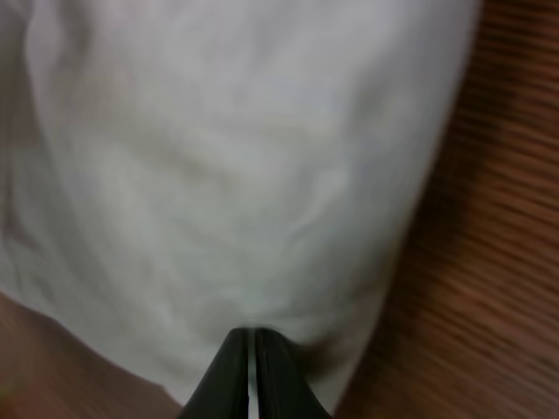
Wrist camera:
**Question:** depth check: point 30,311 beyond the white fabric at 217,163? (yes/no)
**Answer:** yes

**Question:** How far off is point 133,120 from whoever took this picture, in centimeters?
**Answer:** 13.2

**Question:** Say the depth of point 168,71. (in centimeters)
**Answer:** 12.0

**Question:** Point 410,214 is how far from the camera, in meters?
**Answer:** 0.096

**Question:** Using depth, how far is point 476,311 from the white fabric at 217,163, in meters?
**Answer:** 0.081

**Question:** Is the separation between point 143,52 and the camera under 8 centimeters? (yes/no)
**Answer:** no

